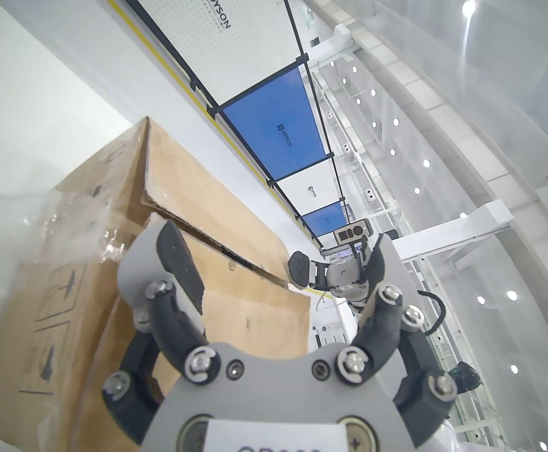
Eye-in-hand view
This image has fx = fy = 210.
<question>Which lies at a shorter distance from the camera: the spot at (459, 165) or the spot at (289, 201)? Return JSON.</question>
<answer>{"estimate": "spot at (289, 201)"}</answer>
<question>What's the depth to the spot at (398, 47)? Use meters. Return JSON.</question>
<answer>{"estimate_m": 7.9}</answer>
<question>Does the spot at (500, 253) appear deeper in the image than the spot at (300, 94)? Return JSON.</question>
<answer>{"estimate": true}</answer>
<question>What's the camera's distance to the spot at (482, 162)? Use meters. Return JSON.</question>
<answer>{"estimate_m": 6.0}</answer>
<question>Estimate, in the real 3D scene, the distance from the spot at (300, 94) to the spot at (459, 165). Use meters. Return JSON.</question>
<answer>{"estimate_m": 7.3}</answer>
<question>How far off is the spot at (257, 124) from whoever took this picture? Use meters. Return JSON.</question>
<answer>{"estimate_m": 2.4}</answer>
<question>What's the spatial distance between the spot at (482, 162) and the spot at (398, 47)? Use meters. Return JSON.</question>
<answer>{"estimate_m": 6.0}</answer>
